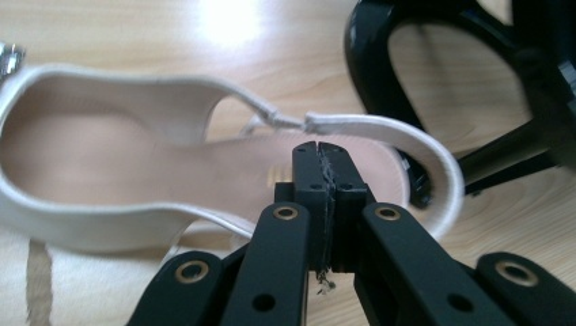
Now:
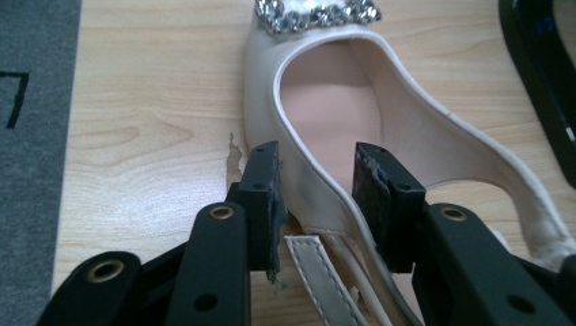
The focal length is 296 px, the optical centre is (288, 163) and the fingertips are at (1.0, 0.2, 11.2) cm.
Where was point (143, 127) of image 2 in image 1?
out of view
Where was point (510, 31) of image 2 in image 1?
[350, 62]
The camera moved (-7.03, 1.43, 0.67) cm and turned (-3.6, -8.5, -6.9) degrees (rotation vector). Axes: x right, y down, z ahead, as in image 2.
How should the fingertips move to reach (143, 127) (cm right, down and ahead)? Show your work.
In image 1: out of view, so can't triangulate
Estimated depth: about 14.3 cm
Right of the camera = (x - centre x) * depth / focal length = (143 - 288) * 14.3 / 296 = -7.0 cm
Down from the camera = (y - centre y) * depth / focal length = (127 - 163) * 14.3 / 296 = -1.7 cm
From the fingertips = (right, down, depth) - fingertips = (-7.0, -1.7, 14.3) - (1.0, 0.2, 11.2) = (-8.0, -1.9, 3.1) cm
Between the fingers? no
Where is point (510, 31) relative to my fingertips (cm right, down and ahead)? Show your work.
In image 1: (350, 62)
Lens distortion: small
With the camera's turn undone = (350, 62) rotated by (3.6, 8.5, 6.9) degrees = (414, 47)
Shift in x = 414 - 510 = -96 px
Pixels from centre = 414 - 288 = 126 px
Depth = (focal length * move right - pixels from centre * move ahead) / shift = (296 * (-7.03) - 126 * 0.67) / (-96) = (-2080.88 - 84.42) / (-96) = -2165.3 / (-96) = 22.6 cm
Right of the camera: about 17.2 cm
Down from the camera: about -10.1 cm
From the fingertips = (right, down, depth) - fingertips = (17.2, -10.1, 22.6) - (1.0, 0.2, 11.2) = (16.2, -10.3, 11.4) cm
Between the fingers? no
